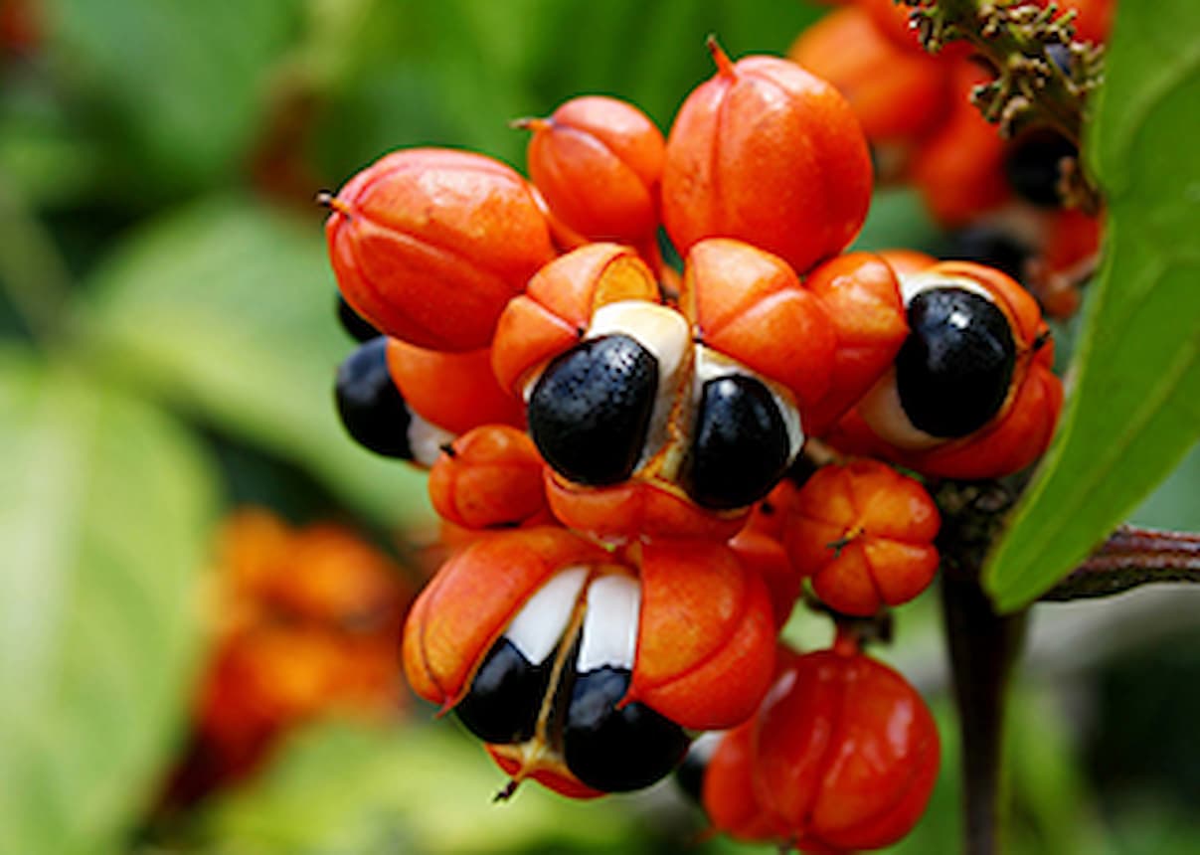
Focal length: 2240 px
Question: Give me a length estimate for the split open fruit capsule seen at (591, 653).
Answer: About 3.0 cm.

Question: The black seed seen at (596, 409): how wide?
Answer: About 1.1 cm.

